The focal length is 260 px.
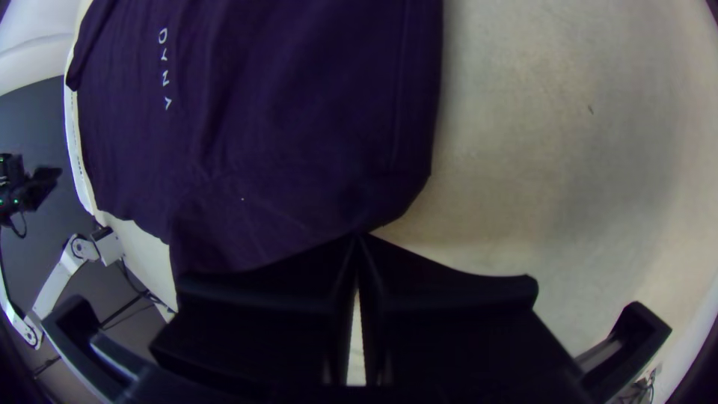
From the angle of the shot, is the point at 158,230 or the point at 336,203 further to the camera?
the point at 158,230

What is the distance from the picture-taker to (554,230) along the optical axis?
8.5 cm

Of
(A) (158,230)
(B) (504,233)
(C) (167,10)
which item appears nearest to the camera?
(B) (504,233)

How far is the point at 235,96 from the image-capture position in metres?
0.11

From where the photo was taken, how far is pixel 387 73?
87 millimetres

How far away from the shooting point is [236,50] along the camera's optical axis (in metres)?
0.10

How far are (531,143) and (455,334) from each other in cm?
7.6

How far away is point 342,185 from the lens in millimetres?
104

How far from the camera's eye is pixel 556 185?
80 millimetres

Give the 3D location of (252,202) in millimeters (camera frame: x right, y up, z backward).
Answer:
(-56, -16, -126)

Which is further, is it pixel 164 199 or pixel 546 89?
pixel 164 199

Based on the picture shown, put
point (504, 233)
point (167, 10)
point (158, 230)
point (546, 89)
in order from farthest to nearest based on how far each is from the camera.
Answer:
1. point (158, 230)
2. point (167, 10)
3. point (504, 233)
4. point (546, 89)

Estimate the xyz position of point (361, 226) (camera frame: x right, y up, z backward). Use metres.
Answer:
(0.001, -0.023, -0.106)

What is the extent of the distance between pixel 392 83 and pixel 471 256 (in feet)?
0.26

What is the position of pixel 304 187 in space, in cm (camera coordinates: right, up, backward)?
(-2.4, -0.7, -11.1)

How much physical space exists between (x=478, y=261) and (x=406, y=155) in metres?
0.06

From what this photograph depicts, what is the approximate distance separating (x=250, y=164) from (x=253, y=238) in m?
0.04

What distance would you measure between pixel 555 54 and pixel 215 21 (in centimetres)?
15.4

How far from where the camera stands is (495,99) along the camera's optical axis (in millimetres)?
80

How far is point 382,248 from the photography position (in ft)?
0.25

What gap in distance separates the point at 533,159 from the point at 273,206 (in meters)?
0.12

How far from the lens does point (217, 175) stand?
0.428ft

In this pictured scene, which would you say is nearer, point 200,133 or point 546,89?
point 546,89
